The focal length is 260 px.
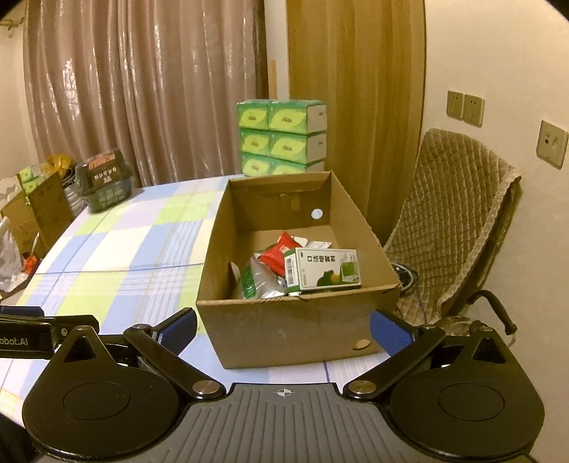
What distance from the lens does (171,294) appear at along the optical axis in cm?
44.3

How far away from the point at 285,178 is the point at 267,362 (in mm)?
344

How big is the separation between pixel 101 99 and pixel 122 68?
245 millimetres

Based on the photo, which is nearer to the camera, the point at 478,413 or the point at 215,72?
the point at 478,413

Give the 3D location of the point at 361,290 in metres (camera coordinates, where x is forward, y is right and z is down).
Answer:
(0.253, 0.078, 0.043)

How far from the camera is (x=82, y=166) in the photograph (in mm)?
624

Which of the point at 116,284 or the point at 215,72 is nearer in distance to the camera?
the point at 116,284

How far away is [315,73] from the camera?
703 millimetres

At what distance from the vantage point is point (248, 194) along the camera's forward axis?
1.742 feet

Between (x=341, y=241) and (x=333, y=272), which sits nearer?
(x=333, y=272)

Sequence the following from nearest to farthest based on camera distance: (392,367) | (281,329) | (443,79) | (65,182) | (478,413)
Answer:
(478,413)
(392,367)
(281,329)
(443,79)
(65,182)

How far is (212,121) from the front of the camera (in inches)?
58.59

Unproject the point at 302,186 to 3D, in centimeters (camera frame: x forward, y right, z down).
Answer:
(52.5, 3.9, -12.1)

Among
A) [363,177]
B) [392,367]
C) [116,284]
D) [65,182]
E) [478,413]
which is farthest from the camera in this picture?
[65,182]

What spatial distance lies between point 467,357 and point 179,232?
62.6cm

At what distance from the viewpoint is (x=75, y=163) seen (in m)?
1.340

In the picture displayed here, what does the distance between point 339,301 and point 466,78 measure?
793 millimetres

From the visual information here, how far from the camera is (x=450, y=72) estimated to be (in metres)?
0.590

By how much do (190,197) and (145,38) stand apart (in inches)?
51.04

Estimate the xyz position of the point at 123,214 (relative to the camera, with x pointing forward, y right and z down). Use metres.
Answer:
(0.702, -0.478, -0.096)

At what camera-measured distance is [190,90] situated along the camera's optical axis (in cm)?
136.4

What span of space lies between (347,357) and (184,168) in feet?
5.412

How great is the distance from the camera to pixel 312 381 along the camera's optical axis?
0.992 ft
